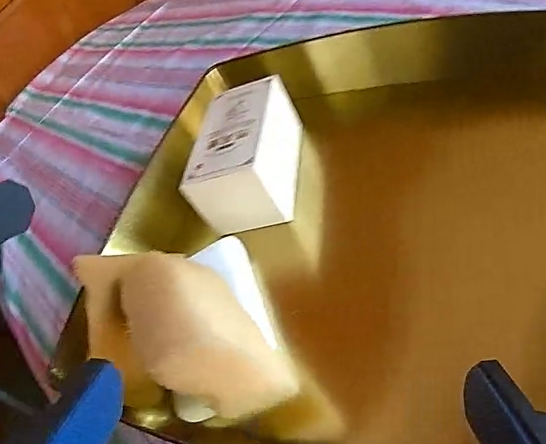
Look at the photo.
What's the depth to the point at (464, 300), in cm? No need to be exact.

21 centimeters

What's the depth to the point at (321, 381), in cm? No need to be exact.

22 centimeters

What's the depth to the point at (482, 199), in cm? No need to be exact.

24 centimeters

